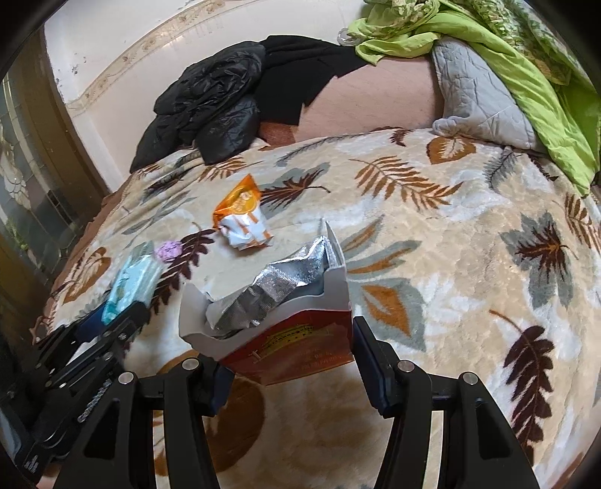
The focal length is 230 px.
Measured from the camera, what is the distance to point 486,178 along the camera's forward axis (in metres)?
0.24

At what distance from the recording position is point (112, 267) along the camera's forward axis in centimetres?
31.3

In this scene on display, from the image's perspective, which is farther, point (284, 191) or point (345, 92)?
point (345, 92)

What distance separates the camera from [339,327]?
8.3cm

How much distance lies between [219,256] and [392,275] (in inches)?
7.45

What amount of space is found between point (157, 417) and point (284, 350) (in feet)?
0.52

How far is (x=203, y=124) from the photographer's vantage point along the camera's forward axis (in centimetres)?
45.3

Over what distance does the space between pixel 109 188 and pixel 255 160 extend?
0.94m

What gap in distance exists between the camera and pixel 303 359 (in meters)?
0.10

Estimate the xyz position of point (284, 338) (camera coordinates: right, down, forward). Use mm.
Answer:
(-4, 28, 80)

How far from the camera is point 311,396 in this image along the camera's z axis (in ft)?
0.45

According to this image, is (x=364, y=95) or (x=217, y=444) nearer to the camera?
(x=217, y=444)

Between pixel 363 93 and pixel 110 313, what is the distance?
60.7 centimetres

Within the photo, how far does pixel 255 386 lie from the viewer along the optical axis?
15.0cm

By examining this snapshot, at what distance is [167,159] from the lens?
1.729 ft

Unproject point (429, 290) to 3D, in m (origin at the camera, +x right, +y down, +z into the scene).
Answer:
(0.111, 0.026, 0.169)

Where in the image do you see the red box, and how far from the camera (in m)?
(297, 342), 0.085 m

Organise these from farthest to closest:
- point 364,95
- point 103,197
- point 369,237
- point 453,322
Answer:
point 103,197, point 364,95, point 369,237, point 453,322
